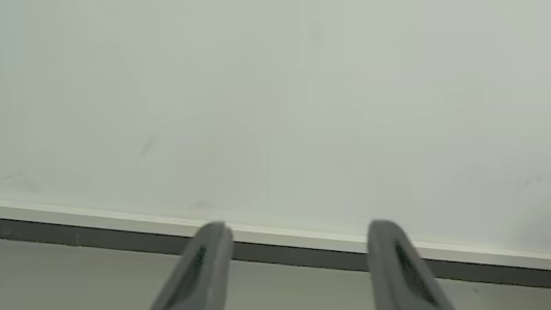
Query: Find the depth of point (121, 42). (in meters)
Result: Approx. 0.638 m.
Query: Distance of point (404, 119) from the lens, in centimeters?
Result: Approx. 70.1 cm.
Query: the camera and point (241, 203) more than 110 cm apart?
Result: No.
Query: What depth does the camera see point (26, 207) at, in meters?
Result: Approx. 0.746 m.
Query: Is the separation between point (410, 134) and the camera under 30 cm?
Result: No.
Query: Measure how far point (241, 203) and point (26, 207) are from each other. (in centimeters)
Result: Approx. 31.7 cm.
